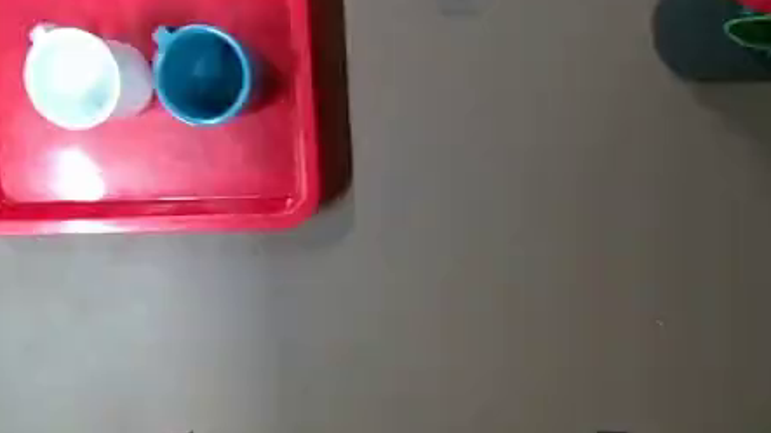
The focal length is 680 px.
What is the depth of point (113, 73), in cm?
53.2
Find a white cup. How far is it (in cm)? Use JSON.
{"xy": [86, 79], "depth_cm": 54.8}
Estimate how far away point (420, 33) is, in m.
0.563
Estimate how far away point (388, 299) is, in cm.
60.4
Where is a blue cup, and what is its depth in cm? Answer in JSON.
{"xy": [202, 68], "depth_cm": 56.0}
